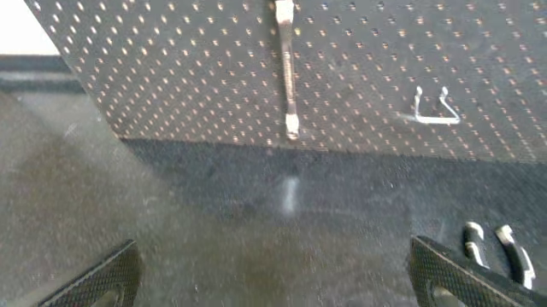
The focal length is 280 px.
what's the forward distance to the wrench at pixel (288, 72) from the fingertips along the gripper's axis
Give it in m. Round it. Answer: 0.26 meters
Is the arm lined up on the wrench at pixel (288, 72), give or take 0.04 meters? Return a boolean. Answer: true
